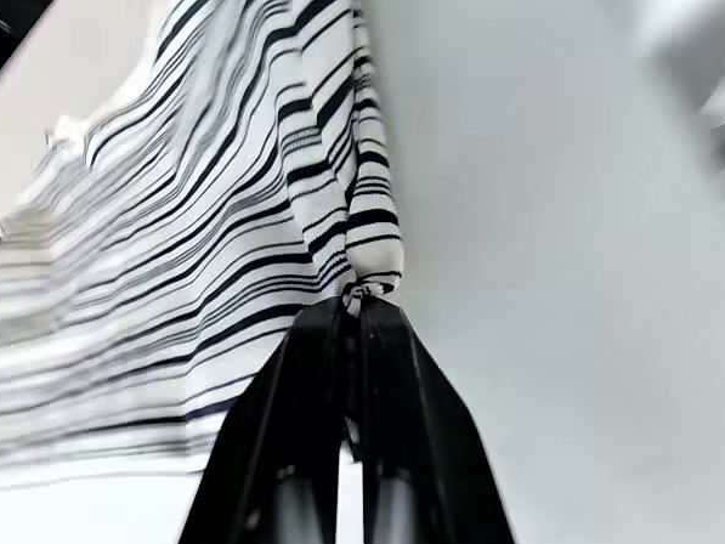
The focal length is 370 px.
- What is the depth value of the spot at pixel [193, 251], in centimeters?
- Estimated at 16.7 cm.
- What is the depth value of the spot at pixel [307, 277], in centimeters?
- Estimated at 11.6 cm.
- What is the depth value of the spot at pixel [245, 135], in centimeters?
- Estimated at 15.8 cm.
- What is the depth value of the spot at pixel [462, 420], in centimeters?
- Estimated at 5.9 cm.
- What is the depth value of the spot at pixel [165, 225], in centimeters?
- Estimated at 19.1 cm.
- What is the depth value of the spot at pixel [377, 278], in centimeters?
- Estimated at 9.6 cm.
